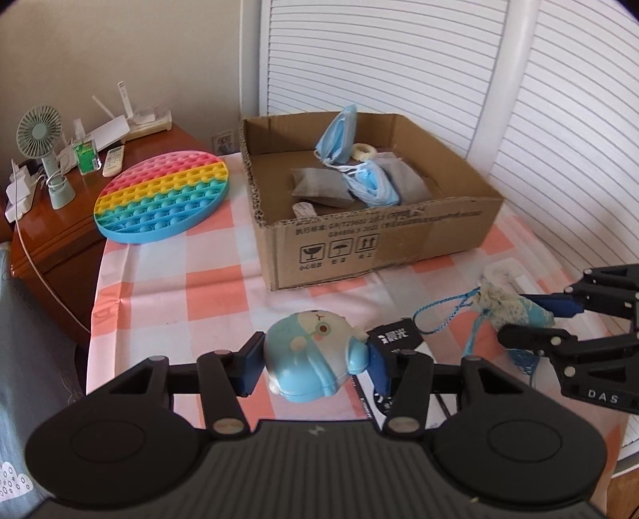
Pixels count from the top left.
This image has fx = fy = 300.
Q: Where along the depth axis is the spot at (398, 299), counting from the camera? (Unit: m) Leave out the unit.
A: 0.269
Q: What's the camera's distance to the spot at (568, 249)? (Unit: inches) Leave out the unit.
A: 15.0
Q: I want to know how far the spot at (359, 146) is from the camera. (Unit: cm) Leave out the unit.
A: 42.5
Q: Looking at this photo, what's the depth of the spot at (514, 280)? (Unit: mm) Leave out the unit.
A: 260
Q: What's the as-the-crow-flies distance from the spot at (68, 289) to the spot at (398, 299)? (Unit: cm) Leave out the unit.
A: 58.2
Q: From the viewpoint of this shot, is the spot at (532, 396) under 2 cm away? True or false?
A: false
